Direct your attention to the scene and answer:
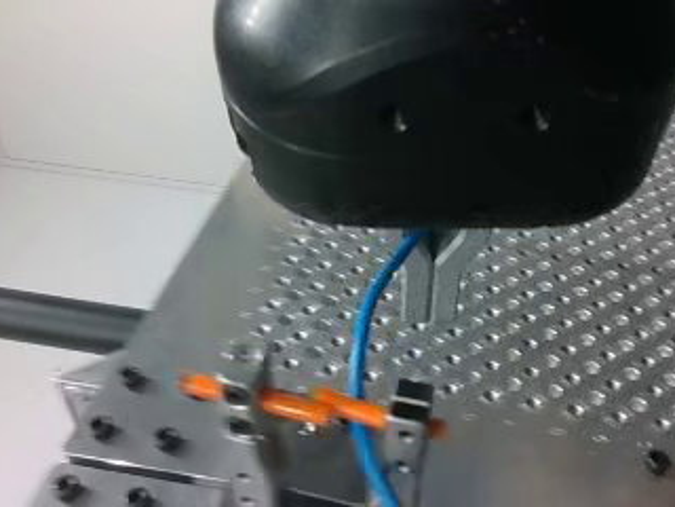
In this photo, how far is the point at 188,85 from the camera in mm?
1522

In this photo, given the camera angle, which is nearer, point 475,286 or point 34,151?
point 475,286

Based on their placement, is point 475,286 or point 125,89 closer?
point 475,286

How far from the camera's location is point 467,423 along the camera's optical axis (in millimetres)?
294

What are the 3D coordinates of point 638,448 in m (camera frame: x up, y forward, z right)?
(-0.089, 0.284, 0.137)

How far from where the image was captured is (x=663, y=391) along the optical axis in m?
0.310

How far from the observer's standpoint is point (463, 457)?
279 mm

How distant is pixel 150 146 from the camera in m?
1.662

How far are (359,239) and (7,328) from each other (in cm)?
21.5

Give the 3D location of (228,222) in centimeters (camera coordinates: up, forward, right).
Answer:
(1.9, 41.6, -6.9)

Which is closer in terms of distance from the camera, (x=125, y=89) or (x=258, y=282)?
(x=258, y=282)

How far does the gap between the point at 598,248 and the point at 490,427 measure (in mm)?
168

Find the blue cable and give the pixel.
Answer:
(363,341)

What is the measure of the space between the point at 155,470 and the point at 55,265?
1.318 meters

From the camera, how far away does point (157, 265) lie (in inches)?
58.18

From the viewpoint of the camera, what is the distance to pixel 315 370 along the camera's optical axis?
318mm

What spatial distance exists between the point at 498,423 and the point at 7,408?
1.145m

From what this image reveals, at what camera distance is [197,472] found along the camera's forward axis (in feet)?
0.897
